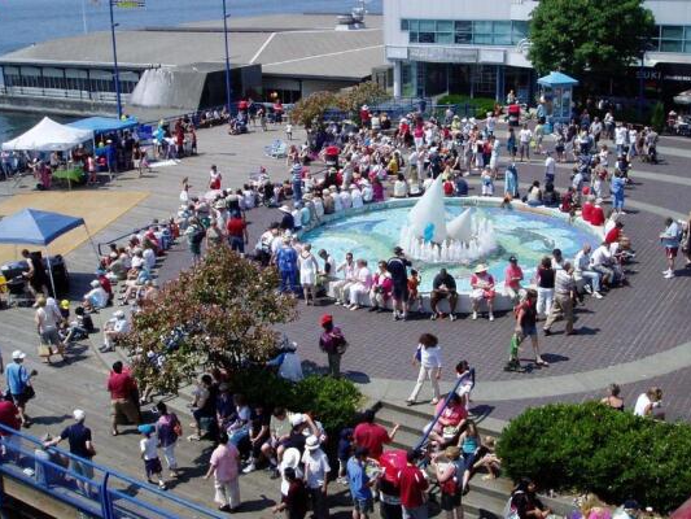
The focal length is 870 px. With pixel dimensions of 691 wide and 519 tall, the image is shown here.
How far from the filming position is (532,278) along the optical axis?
2204cm

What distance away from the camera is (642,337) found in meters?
18.0

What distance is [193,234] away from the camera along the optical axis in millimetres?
24559

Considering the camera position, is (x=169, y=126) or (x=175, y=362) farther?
(x=169, y=126)

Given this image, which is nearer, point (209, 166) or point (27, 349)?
point (27, 349)

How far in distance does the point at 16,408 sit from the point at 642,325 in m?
12.7

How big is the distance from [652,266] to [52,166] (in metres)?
25.2

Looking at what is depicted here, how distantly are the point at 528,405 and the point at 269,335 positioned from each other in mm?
4786

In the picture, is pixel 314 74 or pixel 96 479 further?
pixel 314 74

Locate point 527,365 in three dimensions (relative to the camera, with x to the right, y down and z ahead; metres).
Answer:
(3.59, 2.09, 17.08)

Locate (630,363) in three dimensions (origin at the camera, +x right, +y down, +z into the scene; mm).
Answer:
(5565, 2036, 16813)

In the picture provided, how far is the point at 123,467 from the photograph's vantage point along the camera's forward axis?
48.3 feet

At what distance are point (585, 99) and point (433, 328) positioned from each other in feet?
93.1

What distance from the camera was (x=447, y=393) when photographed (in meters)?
15.7

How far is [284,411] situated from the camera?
45.1 ft

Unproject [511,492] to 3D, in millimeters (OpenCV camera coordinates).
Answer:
(2458, 3448, 12806)

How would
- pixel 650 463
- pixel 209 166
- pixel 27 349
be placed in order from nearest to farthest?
1. pixel 650 463
2. pixel 27 349
3. pixel 209 166

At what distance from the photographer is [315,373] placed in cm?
1733

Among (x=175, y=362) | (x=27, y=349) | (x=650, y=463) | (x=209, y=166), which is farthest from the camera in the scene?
(x=209, y=166)

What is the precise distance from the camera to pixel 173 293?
15544 mm

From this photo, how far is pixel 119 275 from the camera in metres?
24.0

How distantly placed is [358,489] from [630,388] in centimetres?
638

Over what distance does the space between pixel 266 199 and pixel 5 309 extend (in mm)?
10690
